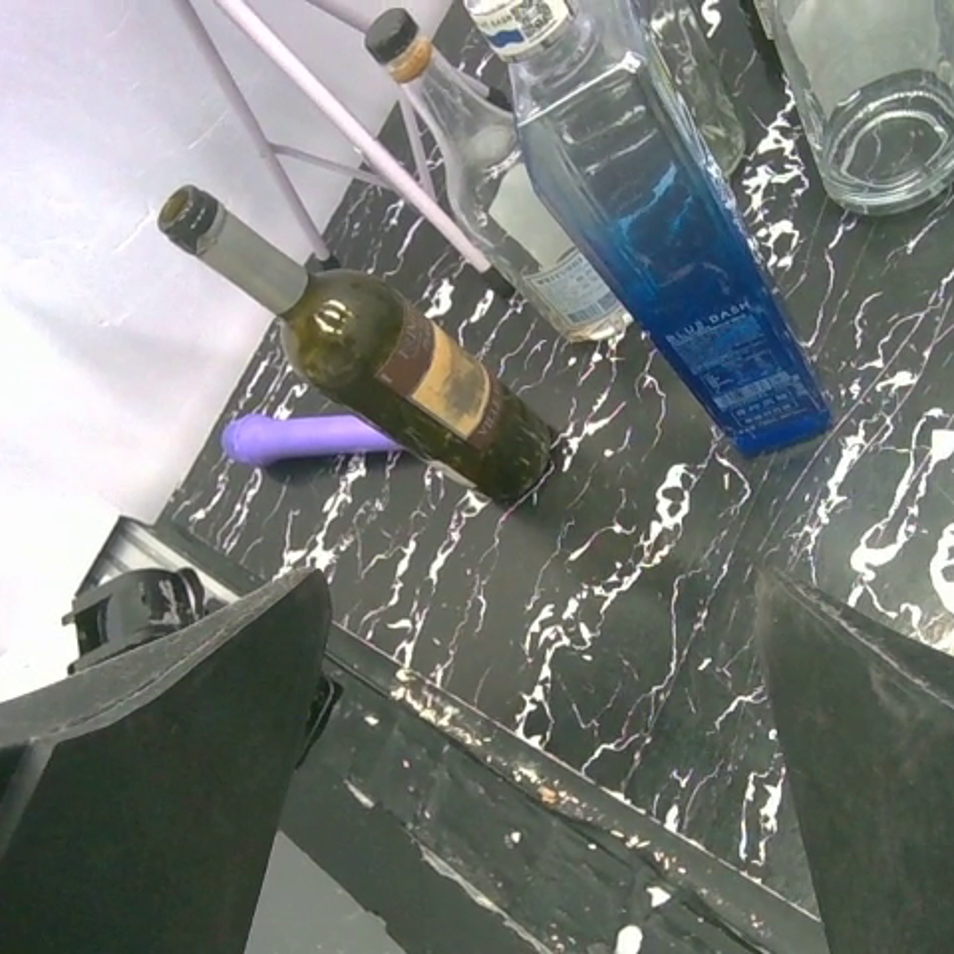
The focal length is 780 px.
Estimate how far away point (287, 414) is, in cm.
76.2
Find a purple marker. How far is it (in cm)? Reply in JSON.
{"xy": [257, 438], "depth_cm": 69.9}
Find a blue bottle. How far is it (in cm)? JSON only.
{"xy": [619, 159], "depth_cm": 29.2}
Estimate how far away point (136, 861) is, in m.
0.081
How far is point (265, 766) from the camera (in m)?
0.118
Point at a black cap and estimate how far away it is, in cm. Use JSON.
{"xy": [185, 217], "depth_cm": 35.7}
